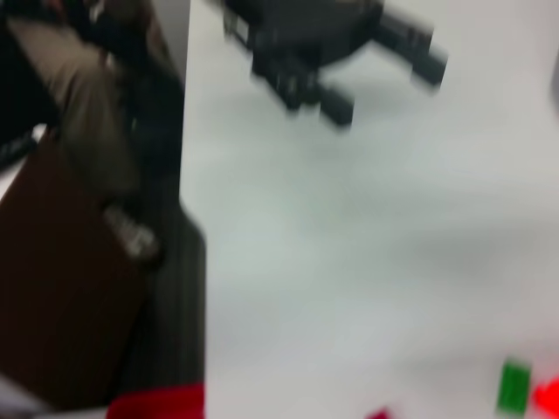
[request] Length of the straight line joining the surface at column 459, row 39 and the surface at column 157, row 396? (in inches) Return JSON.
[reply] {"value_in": 25.9}
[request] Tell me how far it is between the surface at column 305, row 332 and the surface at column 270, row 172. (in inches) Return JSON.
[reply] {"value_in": 6.3}
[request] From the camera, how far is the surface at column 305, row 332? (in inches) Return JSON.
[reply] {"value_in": 14.7}
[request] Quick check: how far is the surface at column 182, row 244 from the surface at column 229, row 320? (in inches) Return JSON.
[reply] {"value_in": 41.4}
